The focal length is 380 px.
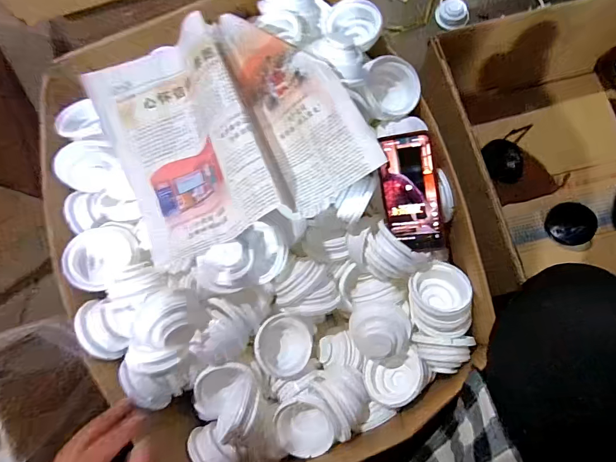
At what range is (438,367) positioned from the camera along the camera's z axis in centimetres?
50.5

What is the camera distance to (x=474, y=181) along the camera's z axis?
580 mm

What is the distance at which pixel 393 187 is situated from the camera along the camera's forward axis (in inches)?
20.07

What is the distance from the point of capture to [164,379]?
537 millimetres

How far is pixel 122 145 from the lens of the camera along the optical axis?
51.9 cm

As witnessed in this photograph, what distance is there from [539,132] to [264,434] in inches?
32.90

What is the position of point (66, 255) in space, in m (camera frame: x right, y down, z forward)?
(-0.312, 0.030, 0.554)

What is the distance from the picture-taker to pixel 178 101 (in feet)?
1.71

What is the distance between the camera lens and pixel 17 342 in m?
0.62

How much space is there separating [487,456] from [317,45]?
477 millimetres

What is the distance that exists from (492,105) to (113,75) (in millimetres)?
796

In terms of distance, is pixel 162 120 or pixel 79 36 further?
pixel 79 36

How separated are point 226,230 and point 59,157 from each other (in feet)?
0.89

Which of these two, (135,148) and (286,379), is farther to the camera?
(286,379)

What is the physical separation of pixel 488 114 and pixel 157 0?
880 mm

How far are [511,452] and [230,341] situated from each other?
350 millimetres

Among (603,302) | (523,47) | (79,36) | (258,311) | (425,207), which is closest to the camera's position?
(603,302)

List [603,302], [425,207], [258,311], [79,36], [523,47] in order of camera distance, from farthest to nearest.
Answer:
[79,36] > [523,47] > [258,311] > [425,207] > [603,302]

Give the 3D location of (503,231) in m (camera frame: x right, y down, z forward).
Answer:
(0.295, 0.000, 0.548)

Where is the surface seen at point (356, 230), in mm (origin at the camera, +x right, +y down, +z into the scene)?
(66, -1, 509)

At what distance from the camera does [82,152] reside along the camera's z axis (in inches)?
22.58

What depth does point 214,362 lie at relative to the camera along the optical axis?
0.53 metres

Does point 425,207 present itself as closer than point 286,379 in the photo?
Yes
